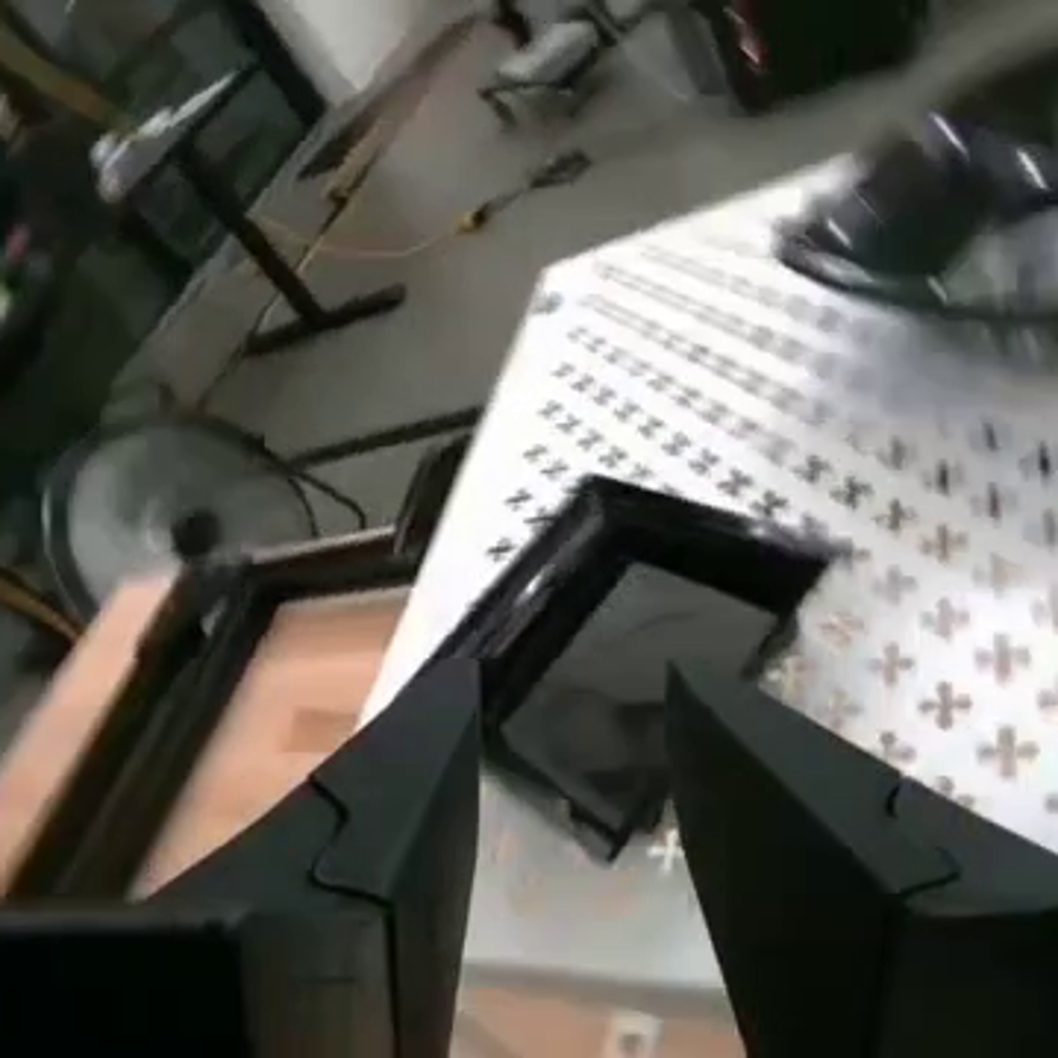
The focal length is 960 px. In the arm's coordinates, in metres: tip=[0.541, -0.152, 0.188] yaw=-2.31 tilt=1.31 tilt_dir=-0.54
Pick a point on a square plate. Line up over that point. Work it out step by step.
Square plate: at (639, 662)
Going straight down, the gripper lands at: (771, 882)
Error right in the image ≈ -0.012 m
Error up in the image ≈ 0.044 m
Image right, in the arm's axes = (cos(yaw), sin(yaw)) = (cos(-2.31), sin(-2.31)) = (-0.674, -0.739)
Image up, in the arm's axes = (-sin(yaw), cos(yaw)) = (0.739, -0.674)
Move = error right · image right + error up · image up = -0.012 · (-0.674, -0.739) + 0.044 · (0.739, -0.674) = (0.041, -0.021) m
New position = tip + move = (0.541, -0.152) + (0.041, -0.021) = (0.582, -0.173) m
Length of the move = √(0.041² + (-0.021)²) = 0.046 m
Already lined up (within 0.02 m)? 0.046 ≥ 0.02, so no
